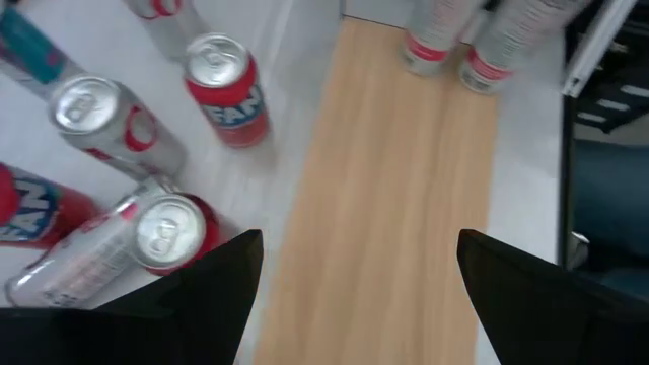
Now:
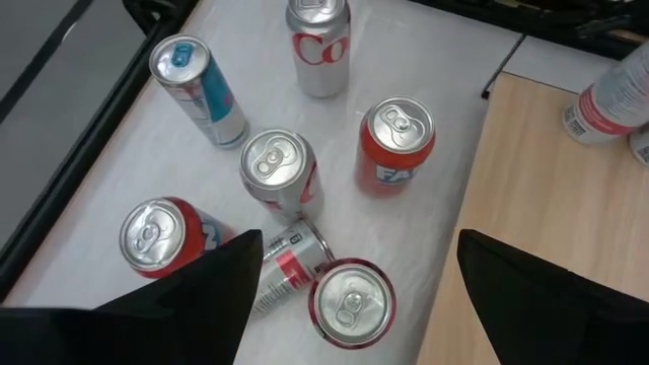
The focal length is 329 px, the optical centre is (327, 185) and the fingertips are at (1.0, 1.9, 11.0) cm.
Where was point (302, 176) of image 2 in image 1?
[116, 120]
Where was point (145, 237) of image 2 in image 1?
out of view
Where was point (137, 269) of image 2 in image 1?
out of view
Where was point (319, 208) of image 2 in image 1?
[181, 164]
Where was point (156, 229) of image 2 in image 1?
out of view
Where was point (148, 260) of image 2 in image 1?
out of view
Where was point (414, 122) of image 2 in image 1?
[227, 57]
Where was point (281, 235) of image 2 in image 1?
[129, 192]
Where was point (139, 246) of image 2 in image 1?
out of view
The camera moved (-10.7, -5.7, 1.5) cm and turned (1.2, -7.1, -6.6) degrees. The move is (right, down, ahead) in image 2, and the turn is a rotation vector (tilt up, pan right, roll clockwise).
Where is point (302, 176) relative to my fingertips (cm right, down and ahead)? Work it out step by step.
Same point in image 1: (116, 120)
Lens distortion: small
Corrected for the turn = (116, 120) rotated by (-1.2, 7.1, 6.6) degrees = (178, 111)
Disparity in x = 178 - 302 = -124 px
Pixels from centre = 178 - 327 = -149 px
Depth = (focal length * move right - pixels from centre * move ahead) / disparity = (329 * (-10.7) - (-149) * 1.5) / (-124) = (-3520.3 - (-223.5)) / (-124) = -3296.8 / (-124) = 26.6 cm
Right of the camera = (x - centre x) * depth / focal length = (302 - 327) * 26.6 / 329 = -2.0 cm
Down from the camera = (y - centre y) * depth / focal length = (176 - 185) * 26.6 / 329 = -0.7 cm
From the fingertips = (right, down, depth) - fingertips = (-2.0, -0.7, 26.6) - (1.0, 1.9, 11.0) = (-3.0, -2.6, 15.6) cm
Would closing now pinch that exact spot? no
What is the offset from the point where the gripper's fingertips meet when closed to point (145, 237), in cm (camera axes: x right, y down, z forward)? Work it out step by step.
Same point in image 1: out of view, so can't triangulate
Depth ≈ 24.8 cm
Right of the camera = (x - centre x) * depth / focal length = (145 - 327) * 24.8 / 329 = -13.7 cm
Down from the camera = (y - centre y) * depth / focal length = (237 - 185) * 24.8 / 329 = 3.9 cm
From the fingertips = (right, down, depth) - fingertips = (-13.7, 3.9, 24.8) - (1.0, 1.9, 11.0) = (-14.7, 2.0, 13.8) cm
Would closing now pinch that exact spot? no
